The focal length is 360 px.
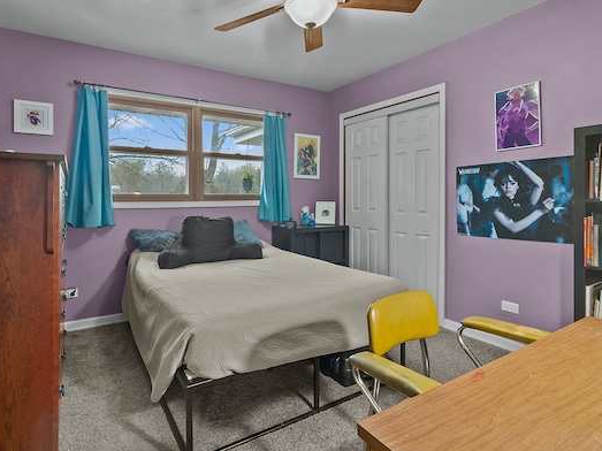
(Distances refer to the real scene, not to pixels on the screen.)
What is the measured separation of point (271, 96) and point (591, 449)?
4120mm

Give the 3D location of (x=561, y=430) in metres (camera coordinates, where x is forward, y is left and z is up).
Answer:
(0.73, -0.51, -0.40)

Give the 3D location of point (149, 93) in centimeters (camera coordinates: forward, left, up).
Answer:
(343, 150, 129)

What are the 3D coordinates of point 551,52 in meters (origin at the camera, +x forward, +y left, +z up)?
(2.66, -1.77, 1.23)

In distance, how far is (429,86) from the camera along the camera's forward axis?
11.3ft

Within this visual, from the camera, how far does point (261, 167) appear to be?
13.7 ft

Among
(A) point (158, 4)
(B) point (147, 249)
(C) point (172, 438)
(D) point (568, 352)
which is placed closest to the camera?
(D) point (568, 352)

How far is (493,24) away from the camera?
297cm

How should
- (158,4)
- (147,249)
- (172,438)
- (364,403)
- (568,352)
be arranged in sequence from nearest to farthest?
(568,352), (172,438), (364,403), (158,4), (147,249)

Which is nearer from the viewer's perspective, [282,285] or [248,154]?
[282,285]

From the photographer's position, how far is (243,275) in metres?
2.54

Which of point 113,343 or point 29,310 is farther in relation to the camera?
point 113,343

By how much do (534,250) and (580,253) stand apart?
0.66m

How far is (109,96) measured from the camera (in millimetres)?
3256

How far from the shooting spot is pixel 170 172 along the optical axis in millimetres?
3656

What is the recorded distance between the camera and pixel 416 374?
1.11 meters

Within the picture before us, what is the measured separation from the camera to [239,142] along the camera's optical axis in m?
4.09

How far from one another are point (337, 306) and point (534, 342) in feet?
3.39

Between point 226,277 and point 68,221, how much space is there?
1701 millimetres

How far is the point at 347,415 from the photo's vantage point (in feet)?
6.37

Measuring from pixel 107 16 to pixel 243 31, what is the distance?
105cm

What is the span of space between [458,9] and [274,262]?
7.84 ft

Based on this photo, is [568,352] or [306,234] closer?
[568,352]
